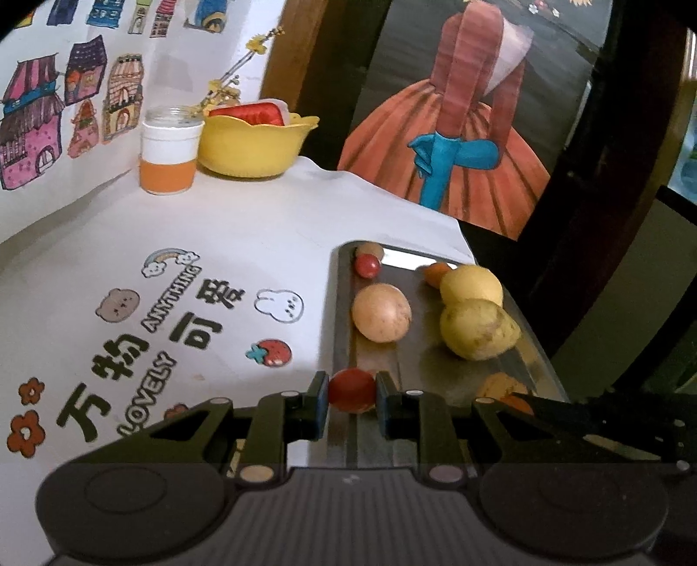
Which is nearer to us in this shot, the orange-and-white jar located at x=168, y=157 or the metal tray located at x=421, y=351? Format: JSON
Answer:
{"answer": "metal tray"}
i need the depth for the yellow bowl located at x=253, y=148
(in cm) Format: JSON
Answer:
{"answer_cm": 39.4}
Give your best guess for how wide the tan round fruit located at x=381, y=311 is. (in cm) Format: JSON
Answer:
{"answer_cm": 4.7}
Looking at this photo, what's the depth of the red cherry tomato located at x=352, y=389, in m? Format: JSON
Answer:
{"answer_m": 0.151}
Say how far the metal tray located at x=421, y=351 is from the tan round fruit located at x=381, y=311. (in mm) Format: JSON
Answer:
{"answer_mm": 52}
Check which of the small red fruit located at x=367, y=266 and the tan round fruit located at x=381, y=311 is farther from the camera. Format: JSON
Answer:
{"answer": "small red fruit"}
